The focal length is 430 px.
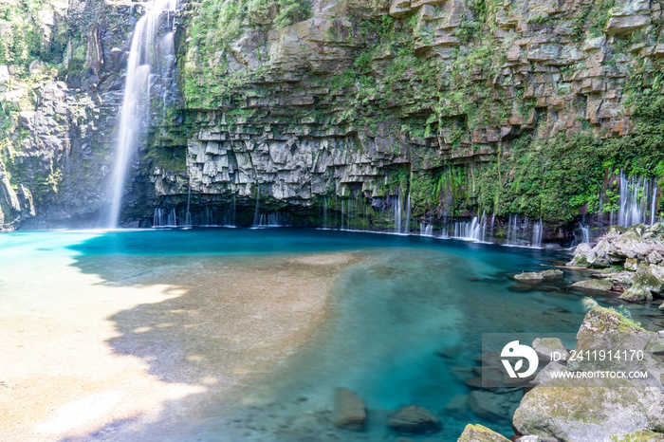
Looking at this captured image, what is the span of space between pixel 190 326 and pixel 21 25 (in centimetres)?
3178

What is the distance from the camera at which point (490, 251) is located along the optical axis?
20391mm

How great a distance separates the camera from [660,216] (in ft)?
59.4

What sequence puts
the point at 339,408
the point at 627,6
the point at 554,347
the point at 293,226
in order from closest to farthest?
1. the point at 339,408
2. the point at 554,347
3. the point at 627,6
4. the point at 293,226

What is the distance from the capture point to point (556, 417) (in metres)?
5.29

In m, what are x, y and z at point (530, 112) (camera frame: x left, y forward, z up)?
(-9.67, 20.77, 5.29)

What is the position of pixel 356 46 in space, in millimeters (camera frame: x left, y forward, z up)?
(-1363, 24047, 9864)

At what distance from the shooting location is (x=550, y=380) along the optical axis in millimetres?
6219

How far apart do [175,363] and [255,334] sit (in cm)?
184

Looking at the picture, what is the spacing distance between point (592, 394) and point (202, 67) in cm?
2760

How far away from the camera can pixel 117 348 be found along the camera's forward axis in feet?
26.6

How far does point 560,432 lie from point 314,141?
2552 cm

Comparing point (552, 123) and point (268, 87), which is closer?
point (552, 123)

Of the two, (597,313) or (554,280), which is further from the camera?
(554,280)

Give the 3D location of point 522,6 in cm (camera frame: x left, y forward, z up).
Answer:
(-863, 1936, 975)

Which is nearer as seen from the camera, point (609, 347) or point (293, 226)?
point (609, 347)

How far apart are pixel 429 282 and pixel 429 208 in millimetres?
12477

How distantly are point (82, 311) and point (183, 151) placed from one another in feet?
74.4

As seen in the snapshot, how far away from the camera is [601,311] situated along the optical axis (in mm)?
6613

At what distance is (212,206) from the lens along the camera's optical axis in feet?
109

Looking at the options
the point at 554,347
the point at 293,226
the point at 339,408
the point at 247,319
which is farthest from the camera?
the point at 293,226

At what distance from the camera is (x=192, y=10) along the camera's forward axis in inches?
1153

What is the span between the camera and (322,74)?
25.3 meters
